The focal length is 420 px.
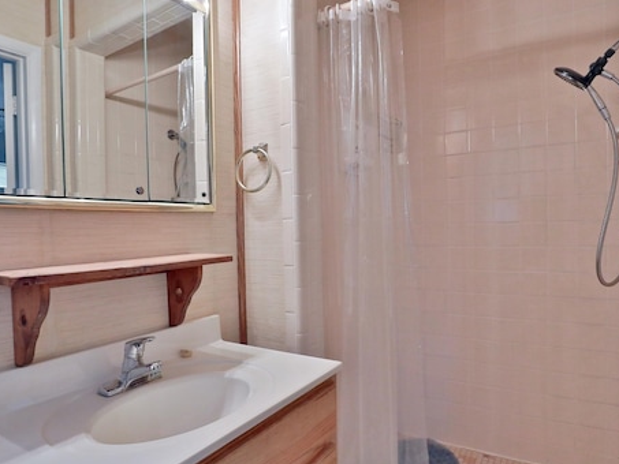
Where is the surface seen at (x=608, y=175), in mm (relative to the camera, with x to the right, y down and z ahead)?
(1265, -239, 1791)

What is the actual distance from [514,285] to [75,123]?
1.88m

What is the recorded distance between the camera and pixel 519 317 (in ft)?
6.51

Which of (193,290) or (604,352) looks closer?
(193,290)

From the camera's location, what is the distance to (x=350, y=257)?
1.51 meters

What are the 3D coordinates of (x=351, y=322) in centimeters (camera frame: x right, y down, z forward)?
(15, 32, 151)

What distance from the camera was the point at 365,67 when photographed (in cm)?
148

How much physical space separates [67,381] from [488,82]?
2.05 metres

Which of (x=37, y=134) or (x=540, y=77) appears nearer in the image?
(x=37, y=134)

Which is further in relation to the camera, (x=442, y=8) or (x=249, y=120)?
(x=442, y=8)

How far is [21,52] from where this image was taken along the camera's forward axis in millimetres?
934

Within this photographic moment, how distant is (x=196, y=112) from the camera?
1.37 m

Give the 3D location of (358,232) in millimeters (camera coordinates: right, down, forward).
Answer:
(175, 3, 1504)

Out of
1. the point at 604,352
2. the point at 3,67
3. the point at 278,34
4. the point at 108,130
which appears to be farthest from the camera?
the point at 604,352

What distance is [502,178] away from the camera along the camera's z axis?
2004 mm

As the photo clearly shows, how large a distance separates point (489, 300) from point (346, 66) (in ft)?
4.28

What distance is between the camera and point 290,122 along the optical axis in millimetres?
1422

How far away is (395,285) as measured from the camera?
1508 mm

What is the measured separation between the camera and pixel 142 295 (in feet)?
3.92

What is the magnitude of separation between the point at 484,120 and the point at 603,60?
0.62 m

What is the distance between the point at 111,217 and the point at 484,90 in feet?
5.78

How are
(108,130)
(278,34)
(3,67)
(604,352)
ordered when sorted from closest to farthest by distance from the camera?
1. (3,67)
2. (108,130)
3. (278,34)
4. (604,352)

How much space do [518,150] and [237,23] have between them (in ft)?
4.44
